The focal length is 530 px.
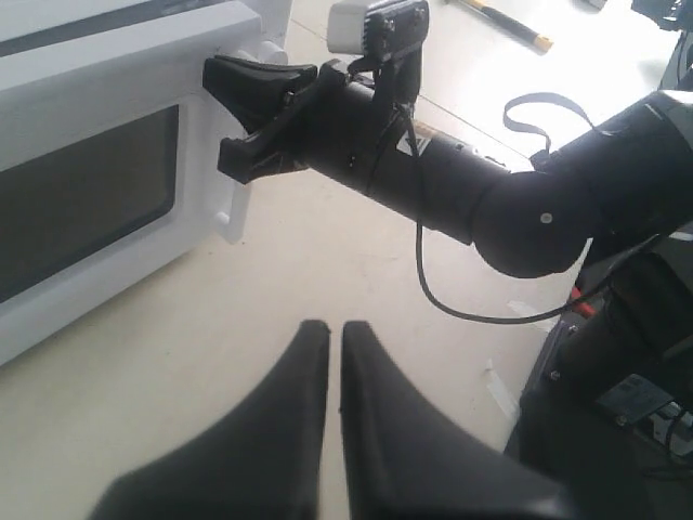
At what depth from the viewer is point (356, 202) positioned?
68.0cm

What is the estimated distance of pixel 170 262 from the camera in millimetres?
547

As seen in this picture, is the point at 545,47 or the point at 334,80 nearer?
the point at 334,80

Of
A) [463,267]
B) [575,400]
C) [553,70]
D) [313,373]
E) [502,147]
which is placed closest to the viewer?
[313,373]

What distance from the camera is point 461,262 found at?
648mm

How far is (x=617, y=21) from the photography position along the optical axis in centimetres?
135.0

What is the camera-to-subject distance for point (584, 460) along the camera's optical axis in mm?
495

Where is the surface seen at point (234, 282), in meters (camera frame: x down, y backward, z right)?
(0.048, -0.553, -0.114)

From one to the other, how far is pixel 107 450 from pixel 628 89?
110.8 cm

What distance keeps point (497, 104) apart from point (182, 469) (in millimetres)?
954

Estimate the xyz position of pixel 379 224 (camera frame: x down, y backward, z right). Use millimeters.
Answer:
(-14, -660, 44)

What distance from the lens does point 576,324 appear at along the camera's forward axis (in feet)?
1.936

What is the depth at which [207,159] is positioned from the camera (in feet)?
1.509

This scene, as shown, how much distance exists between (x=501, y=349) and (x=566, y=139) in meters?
0.474

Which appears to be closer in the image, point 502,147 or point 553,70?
point 502,147

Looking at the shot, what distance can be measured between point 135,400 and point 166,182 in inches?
7.21

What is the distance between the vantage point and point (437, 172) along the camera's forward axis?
33.3 centimetres

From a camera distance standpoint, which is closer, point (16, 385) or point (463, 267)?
point (16, 385)

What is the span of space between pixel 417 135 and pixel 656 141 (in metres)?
0.131

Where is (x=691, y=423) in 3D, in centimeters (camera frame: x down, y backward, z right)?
(18.1, -52.1, 33.6)

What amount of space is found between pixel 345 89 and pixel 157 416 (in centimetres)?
30.5

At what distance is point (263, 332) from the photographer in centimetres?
51.9

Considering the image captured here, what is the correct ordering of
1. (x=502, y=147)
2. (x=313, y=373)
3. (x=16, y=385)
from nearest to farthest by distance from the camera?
(x=313, y=373) → (x=16, y=385) → (x=502, y=147)
